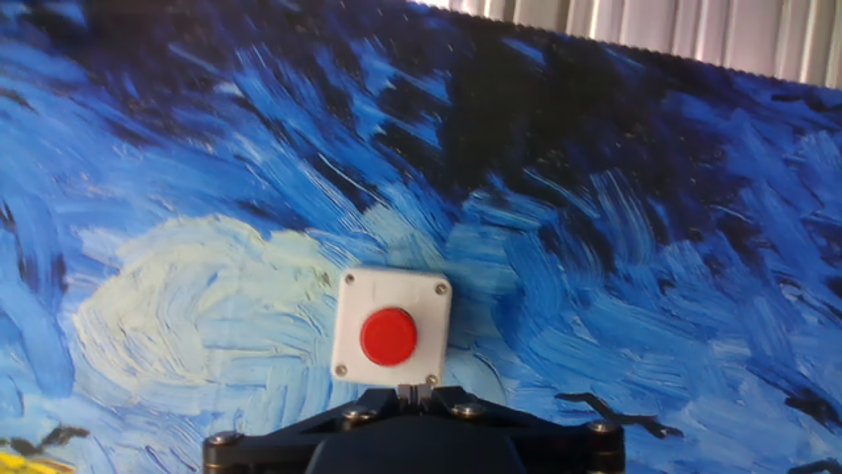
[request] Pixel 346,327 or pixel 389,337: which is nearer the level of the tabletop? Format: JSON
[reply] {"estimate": "pixel 346,327"}
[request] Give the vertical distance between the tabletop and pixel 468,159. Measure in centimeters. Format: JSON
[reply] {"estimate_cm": 0.0}
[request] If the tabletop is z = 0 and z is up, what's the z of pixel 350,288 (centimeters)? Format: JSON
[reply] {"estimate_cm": 6.5}
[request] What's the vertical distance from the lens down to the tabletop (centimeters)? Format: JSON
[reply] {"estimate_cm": 43.5}
